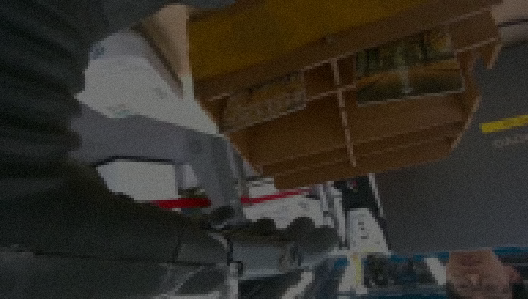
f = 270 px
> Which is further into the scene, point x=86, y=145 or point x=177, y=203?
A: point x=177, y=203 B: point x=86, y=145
B
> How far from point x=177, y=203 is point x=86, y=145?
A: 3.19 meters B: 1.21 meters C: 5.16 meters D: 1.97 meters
D
